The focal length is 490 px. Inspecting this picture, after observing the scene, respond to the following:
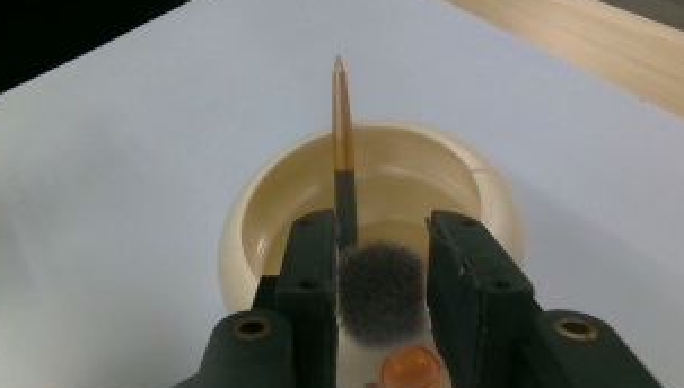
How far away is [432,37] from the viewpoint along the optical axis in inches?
15.02

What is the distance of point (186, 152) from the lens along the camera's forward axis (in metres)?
0.350

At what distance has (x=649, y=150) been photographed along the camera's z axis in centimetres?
27.4

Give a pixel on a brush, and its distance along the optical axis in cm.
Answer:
(382, 289), 9.4 cm

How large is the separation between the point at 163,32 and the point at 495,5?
0.996ft

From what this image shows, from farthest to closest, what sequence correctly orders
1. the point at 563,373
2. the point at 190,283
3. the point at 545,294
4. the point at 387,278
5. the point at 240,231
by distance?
the point at 190,283 > the point at 545,294 > the point at 240,231 > the point at 387,278 > the point at 563,373

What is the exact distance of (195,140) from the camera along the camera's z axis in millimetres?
355

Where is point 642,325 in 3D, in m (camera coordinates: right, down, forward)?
(0.132, 0.058, 0.212)

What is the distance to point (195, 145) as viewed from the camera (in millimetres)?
353

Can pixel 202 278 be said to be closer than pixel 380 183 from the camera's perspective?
No

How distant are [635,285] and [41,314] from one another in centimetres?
31.7

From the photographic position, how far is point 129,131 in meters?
0.379

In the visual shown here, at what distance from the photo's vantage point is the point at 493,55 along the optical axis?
0.355 meters

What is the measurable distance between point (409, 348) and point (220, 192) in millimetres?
215

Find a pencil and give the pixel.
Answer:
[344, 138]

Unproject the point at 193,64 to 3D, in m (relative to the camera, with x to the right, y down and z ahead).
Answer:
(-0.127, -0.110, 0.423)

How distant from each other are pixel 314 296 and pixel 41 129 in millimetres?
414

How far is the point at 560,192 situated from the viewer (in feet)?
0.875

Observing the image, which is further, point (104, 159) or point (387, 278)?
point (104, 159)

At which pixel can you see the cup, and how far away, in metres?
(251, 215), 0.170 metres
